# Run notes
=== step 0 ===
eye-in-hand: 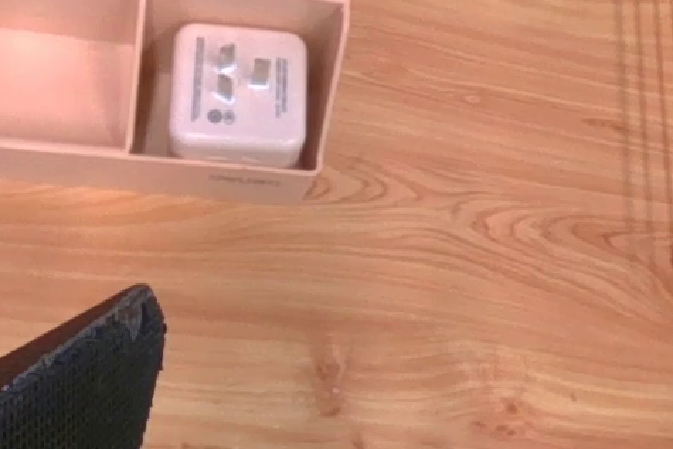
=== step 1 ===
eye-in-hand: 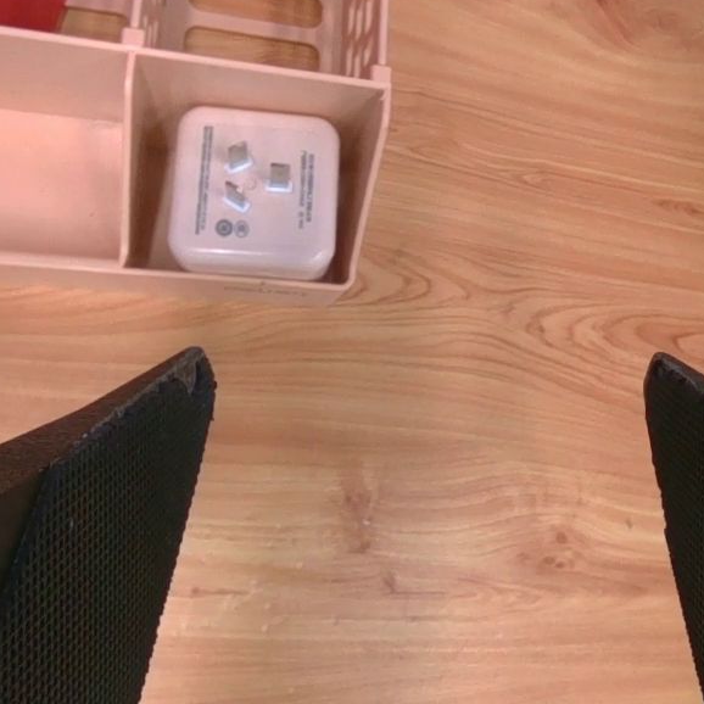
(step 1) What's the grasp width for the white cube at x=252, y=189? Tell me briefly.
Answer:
Side to side, the width of the white cube at x=252, y=189 is about 2.2 inches.
